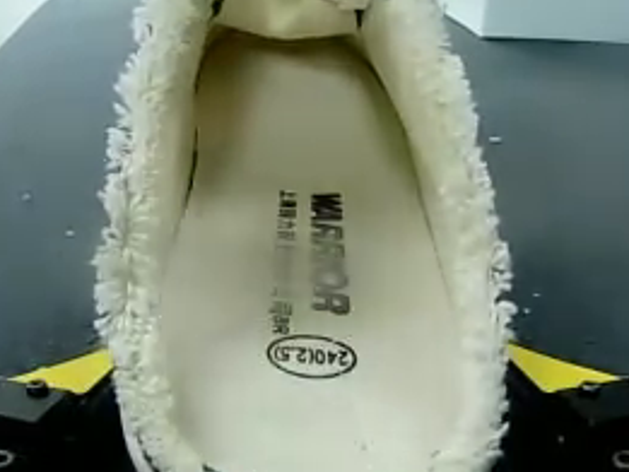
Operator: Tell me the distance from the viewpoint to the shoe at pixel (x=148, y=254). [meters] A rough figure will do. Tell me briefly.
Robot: The distance from the camera to the shoe at pixel (x=148, y=254) is 0.09 m.
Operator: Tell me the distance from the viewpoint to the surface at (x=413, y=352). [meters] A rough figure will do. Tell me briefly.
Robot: The distance from the camera to the surface at (x=413, y=352) is 0.10 m.
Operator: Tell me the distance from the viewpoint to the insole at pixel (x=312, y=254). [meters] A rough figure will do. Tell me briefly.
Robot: The distance from the camera to the insole at pixel (x=312, y=254) is 0.12 m.
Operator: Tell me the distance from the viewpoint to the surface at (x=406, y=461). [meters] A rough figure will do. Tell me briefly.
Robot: The distance from the camera to the surface at (x=406, y=461) is 0.08 m.
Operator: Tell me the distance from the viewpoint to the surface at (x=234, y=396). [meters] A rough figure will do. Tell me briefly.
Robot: The distance from the camera to the surface at (x=234, y=396) is 0.09 m.
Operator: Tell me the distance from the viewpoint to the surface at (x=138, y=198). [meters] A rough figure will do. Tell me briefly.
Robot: The distance from the camera to the surface at (x=138, y=198) is 0.09 m.
